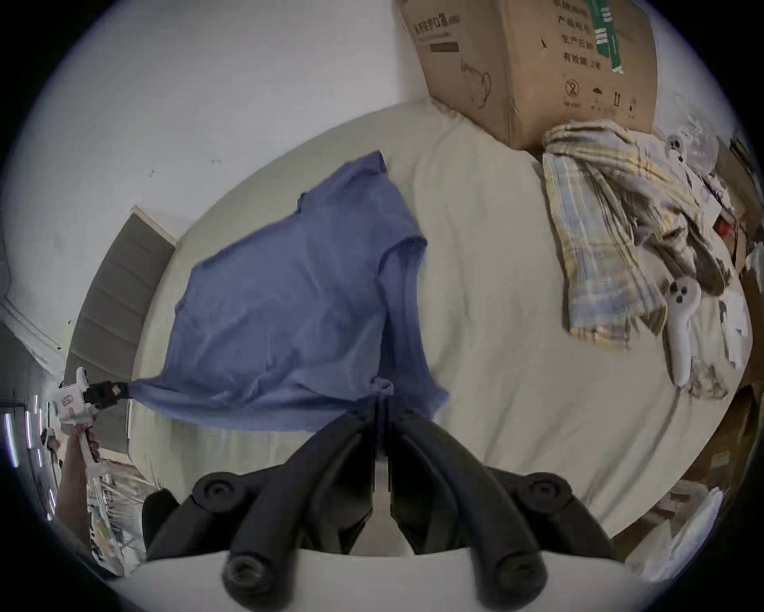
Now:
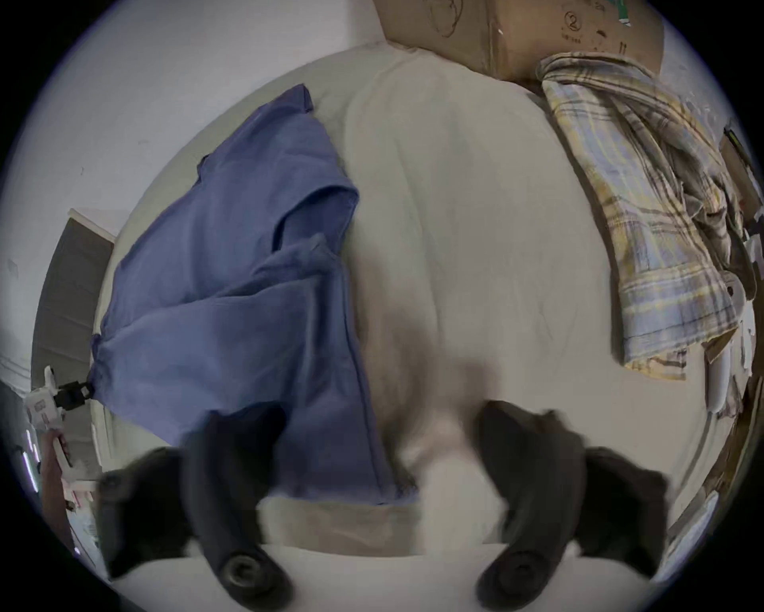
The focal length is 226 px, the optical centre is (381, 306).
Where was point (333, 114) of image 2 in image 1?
[403, 179]
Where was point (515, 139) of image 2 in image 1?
[515, 206]
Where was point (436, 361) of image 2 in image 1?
[464, 321]
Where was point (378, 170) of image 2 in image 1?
[436, 227]
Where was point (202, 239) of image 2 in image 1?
[317, 253]
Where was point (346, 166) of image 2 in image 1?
[418, 222]
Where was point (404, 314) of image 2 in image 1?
[449, 300]
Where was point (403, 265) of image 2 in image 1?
[449, 278]
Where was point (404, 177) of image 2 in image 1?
[451, 233]
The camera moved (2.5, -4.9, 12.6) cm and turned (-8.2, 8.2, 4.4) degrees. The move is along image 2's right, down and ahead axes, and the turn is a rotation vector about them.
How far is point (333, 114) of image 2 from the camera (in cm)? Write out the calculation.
Same point in image 1: (403, 179)
Lens distortion: too large to triangulate
Depth ≈ 19.4 cm
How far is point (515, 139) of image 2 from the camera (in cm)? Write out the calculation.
Same point in image 1: (515, 206)
Lens distortion: too large to triangulate
Depth ≈ 13.2 cm
